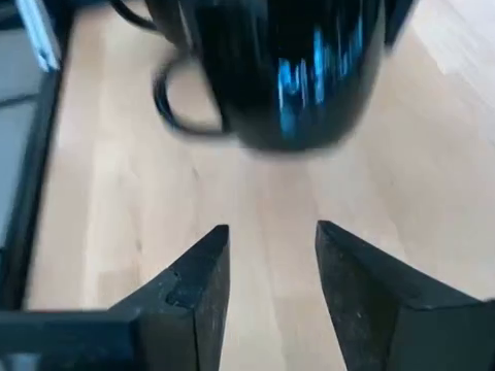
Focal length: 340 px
<question>If the fingertips moved straight toward the handle at pixel column 146, row 22 and could travel 0.2m, would they fall short of it?
Options: No | Yes</question>
<answer>Yes</answer>
<question>Judging by the camera view, is the black mug at pixel column 286, row 52 farther away than 0.04m from the gripper's fingertips, straight-line?
Options: No | Yes</question>
<answer>Yes</answer>
